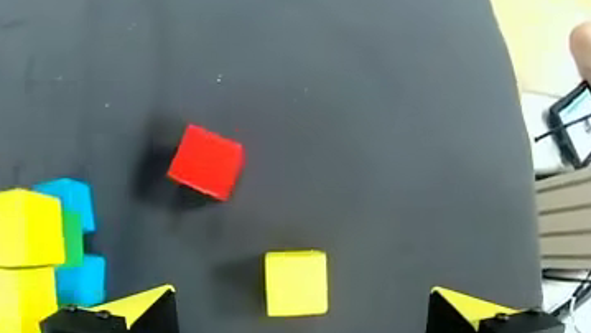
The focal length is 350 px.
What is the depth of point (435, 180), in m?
0.213
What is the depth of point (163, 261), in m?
0.189
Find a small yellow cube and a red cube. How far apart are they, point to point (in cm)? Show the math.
Small yellow cube: at (15, 299), depth: about 9.5 cm
Red cube: at (206, 165), depth: about 17.2 cm
Difference across the image: about 8.3 cm
Depth difference = 17.2 - 9.5 = 7.7 cm
Total distance = sqrt(difference across the image^2 + depth difference^2) = sqrt(8.3^2 + 7.7^2) = 11.3 cm
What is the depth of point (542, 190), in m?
0.510
